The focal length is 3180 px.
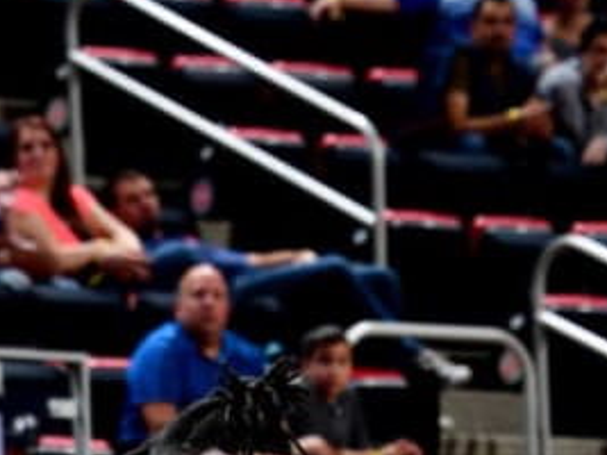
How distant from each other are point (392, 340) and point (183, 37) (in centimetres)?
278

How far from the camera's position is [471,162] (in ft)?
47.0

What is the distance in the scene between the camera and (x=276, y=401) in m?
5.66

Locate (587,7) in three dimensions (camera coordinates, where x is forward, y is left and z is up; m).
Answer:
(16.70, -1.48, 1.14)

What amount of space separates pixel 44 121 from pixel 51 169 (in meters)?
0.24

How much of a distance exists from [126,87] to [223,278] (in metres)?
1.95

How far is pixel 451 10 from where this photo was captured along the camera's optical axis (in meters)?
15.1

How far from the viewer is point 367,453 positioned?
39.1ft

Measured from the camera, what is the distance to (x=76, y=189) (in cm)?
1267

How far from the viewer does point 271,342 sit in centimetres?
1234

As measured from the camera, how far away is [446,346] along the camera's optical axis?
1382 cm

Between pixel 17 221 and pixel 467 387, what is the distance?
90.8 inches

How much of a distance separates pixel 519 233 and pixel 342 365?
8.39 ft

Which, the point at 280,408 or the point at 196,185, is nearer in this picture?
the point at 280,408

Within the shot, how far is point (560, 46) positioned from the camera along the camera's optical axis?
15.4 meters

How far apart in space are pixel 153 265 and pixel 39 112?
1.95 m

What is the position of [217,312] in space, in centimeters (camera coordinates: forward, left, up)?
(1140, 31, -31)

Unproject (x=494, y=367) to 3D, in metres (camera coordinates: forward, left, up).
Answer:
(13.85, -0.83, -0.61)

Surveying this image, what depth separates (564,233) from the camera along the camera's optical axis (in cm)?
1443

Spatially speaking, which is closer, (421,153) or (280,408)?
(280,408)
